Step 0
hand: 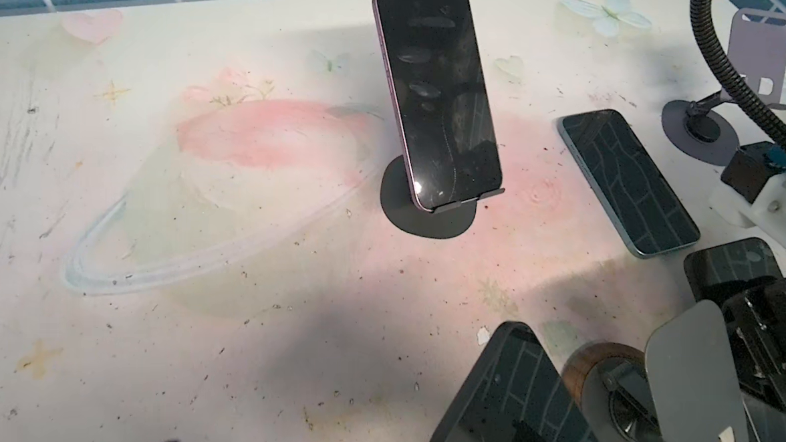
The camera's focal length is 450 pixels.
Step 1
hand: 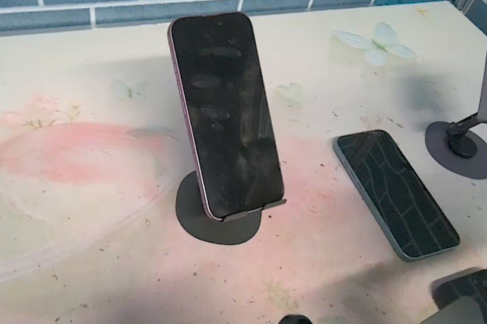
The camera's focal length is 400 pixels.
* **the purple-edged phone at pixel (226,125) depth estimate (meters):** 0.313
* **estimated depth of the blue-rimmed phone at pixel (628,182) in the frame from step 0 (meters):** 0.414
